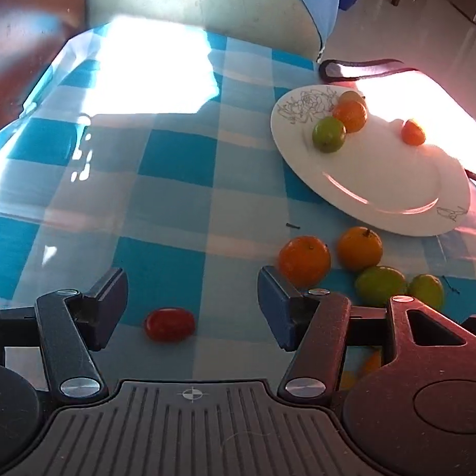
After turning the image a quarter turn counterclockwise, would the green fruit at (377, 283) sit above or below the small round orange fruit at (303, 262)? Answer: Above
Which way should the wrist shift in the image, left or right, to go from hovering above the green fruit at (377, 283) to hovering above the shiny red tomato at (166, 325)? Answer: Left
Once the photo is flipped top to bottom, which side of the frame holds the white plate at (400, 188), left or right? Answer: Right
To set a sponge in the same half of the image as the white plate at (400, 188), should the robot put it in the right or left half? Answer: Right
